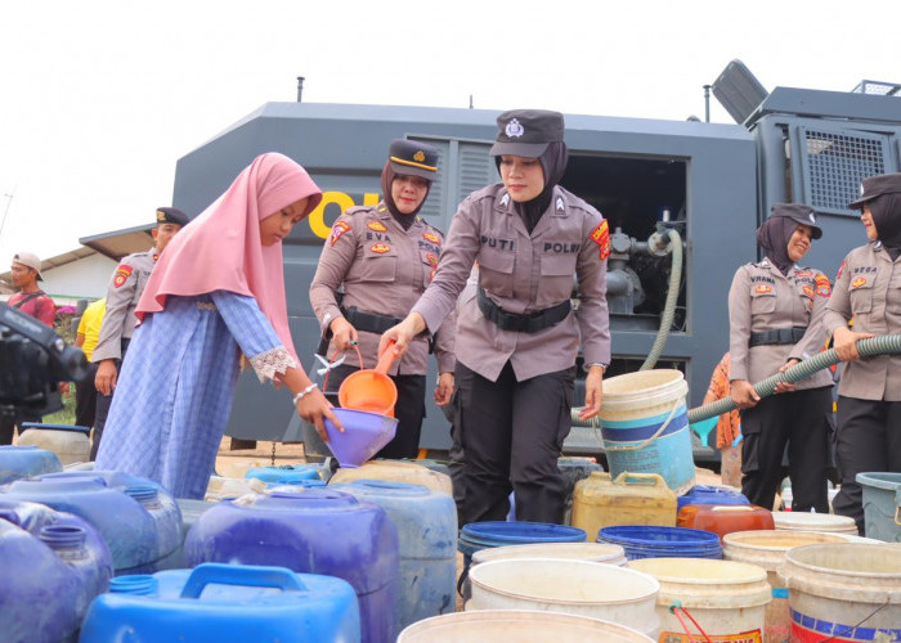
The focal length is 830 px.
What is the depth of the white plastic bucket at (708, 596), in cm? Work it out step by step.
Edges: (632, 568), (764, 569)
Real size ≈ 30.4 cm
Size in the image = √((764 - 632)² + (569 - 568)²) = 132 px
Depth = focal length · real size / size in the image = 830 · 30.4 / 132 = 191.2 cm
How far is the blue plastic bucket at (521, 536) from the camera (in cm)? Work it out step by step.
Edges: (458, 548), (587, 533)
Real size ≈ 37.5 cm
Size in the image = √((587 - 458)² + (548 - 533)²) = 130 px
Depth = focal length · real size / size in the image = 830 · 37.5 / 130 = 239.4 cm
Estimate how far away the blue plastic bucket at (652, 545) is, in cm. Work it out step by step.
Edges: (597, 541), (720, 541)
Real size ≈ 34.4 cm
Size in the image = 720 - 597 = 123 px
Depth = focal length · real size / size in the image = 830 · 34.4 / 123 = 232.1 cm
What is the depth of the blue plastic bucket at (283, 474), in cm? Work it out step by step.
Edges: (244, 475), (322, 475)
Real size ≈ 28.8 cm
Size in the image = 322 - 244 = 78 px
Depth = focal length · real size / size in the image = 830 · 28.8 / 78 = 306.5 cm
